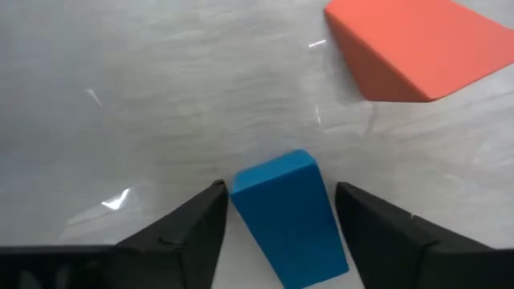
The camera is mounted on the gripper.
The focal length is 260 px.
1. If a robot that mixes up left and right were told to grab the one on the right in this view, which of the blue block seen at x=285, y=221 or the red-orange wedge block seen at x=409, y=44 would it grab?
the blue block
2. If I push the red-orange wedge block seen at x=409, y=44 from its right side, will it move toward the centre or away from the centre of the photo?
toward the centre
